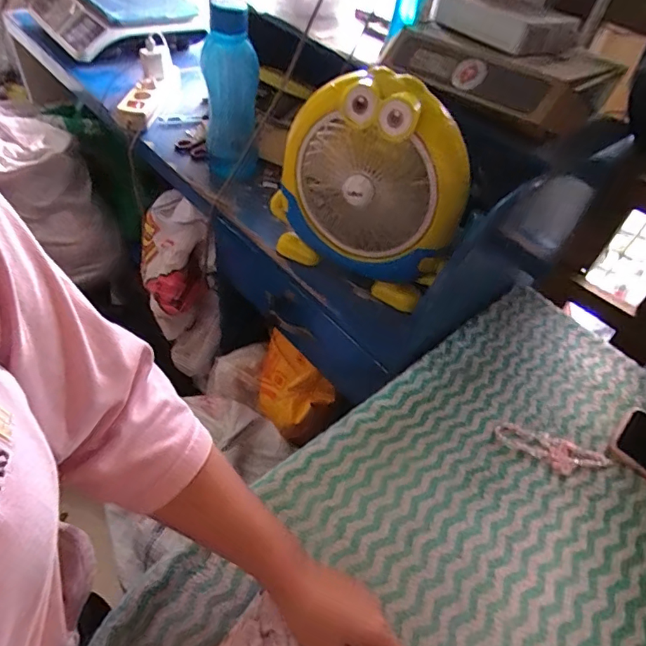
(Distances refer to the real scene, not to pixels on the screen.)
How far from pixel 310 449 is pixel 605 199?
0.635 metres

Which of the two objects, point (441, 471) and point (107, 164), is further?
point (107, 164)

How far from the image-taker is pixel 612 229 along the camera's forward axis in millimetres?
788

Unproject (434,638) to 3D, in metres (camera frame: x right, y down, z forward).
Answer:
(0.094, 0.265, 0.396)

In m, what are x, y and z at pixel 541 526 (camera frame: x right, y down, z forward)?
(0.217, 0.202, 0.468)

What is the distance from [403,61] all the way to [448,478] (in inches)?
19.96

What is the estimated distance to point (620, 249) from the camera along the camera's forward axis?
188.1cm

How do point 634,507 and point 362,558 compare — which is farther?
point 634,507

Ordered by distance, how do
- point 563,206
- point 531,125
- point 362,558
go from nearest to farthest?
point 362,558 → point 531,125 → point 563,206

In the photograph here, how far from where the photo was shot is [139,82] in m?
0.864

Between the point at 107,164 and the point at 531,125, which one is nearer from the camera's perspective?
the point at 531,125

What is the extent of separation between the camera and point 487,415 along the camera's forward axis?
21.34 inches

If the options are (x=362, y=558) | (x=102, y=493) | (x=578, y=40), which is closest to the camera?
(x=102, y=493)

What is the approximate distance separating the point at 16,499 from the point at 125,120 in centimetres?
80.3

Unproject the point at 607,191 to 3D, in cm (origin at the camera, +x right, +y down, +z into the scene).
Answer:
(45.6, -21.1, 75.6)

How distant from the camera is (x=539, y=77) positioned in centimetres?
53.1

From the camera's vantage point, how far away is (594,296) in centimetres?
84.1

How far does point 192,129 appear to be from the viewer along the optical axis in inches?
33.43

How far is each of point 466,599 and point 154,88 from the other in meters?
0.915

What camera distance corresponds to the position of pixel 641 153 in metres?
0.703

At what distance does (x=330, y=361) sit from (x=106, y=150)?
2.308 feet

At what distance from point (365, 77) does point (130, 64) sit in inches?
23.44

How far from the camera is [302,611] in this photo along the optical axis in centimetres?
35.7
